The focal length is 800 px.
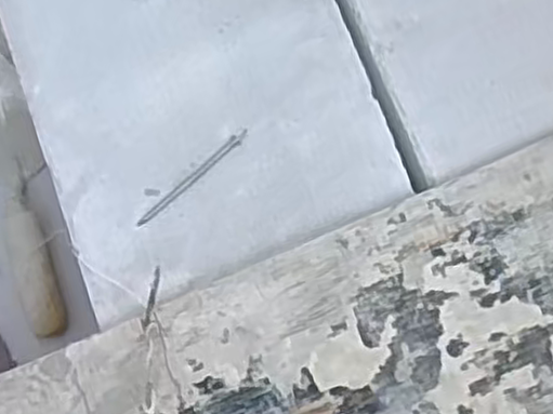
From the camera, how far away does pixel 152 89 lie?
0.469m

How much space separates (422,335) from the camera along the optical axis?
443mm

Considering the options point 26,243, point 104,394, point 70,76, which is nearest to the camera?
point 104,394

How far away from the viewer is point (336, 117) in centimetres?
47.6

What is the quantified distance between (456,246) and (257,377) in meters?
0.130

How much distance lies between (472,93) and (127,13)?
0.212 metres

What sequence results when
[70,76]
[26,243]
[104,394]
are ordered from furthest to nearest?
[26,243]
[70,76]
[104,394]

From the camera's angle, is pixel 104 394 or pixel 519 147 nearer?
pixel 104 394

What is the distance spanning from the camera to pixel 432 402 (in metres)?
0.439

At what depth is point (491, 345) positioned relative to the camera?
44.5cm

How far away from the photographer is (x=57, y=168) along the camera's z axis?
0.459 meters

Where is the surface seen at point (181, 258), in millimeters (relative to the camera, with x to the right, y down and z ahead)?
(-55, 30, 457)

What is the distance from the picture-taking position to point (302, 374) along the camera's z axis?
0.435 m

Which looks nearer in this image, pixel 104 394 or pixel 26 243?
pixel 104 394

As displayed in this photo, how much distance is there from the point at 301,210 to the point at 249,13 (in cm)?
12.4

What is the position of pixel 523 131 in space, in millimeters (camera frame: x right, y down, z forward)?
(143, -45, 483)

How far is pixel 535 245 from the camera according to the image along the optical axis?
1.496 feet

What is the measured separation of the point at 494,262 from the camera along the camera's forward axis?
45.2 centimetres

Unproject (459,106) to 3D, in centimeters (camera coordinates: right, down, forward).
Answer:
(10.6, -5.9, 48.0)

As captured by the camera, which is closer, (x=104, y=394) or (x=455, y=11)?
(x=104, y=394)

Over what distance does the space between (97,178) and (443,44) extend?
8.66 inches

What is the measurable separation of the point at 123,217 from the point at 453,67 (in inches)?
8.44

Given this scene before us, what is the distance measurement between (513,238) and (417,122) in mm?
85
